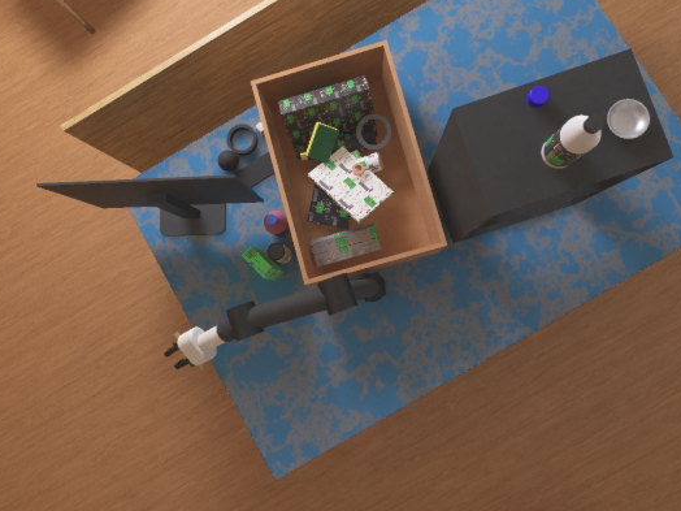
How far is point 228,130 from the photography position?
1.674 meters

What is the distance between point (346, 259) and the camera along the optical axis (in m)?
1.608

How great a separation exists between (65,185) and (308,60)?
107.3 centimetres

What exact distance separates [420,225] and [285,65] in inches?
32.64

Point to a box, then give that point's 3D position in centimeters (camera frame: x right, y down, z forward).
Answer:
[263,263], at (-22.2, 2.2, 146.2)

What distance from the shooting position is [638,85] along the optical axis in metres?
1.070

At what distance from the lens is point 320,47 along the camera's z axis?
1.933 m

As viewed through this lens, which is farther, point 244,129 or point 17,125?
point 17,125

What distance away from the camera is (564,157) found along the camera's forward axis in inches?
39.24

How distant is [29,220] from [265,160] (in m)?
1.473

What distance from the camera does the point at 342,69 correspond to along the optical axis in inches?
59.43

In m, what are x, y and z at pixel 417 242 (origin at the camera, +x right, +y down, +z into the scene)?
(0.242, -0.041, 1.597)

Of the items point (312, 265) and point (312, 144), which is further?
point (312, 265)

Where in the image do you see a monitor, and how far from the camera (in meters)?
(168, 198), 1.389 meters

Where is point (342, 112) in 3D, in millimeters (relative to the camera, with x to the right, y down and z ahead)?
(6, -418, 1495)

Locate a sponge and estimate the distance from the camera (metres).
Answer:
(322, 142), 1.460 metres

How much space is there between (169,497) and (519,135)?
2118 mm

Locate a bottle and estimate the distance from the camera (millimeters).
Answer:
(572,141), 935 millimeters

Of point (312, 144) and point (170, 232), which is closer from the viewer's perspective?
point (312, 144)

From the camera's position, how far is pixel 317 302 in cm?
105.6

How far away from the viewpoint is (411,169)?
156.9 centimetres
